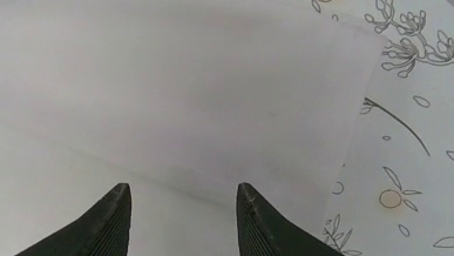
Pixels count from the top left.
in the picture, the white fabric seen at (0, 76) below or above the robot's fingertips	above
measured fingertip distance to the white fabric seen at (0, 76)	12.2 cm
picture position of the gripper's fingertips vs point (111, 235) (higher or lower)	higher
